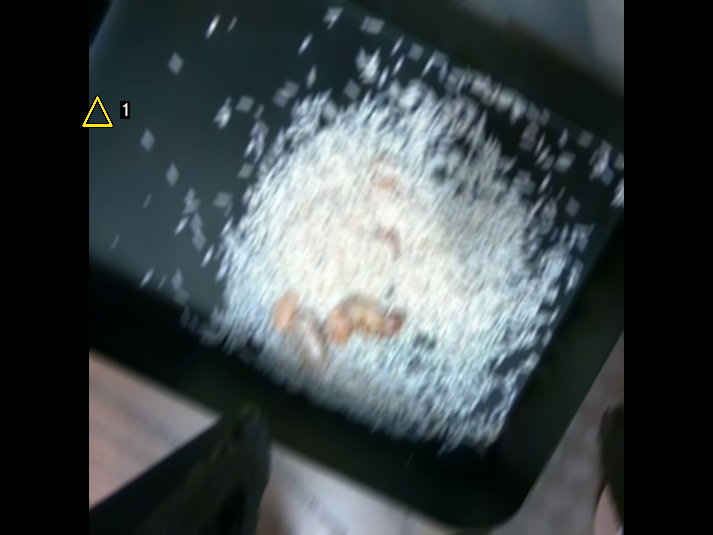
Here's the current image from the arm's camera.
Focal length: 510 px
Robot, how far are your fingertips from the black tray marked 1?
22.4 centimeters

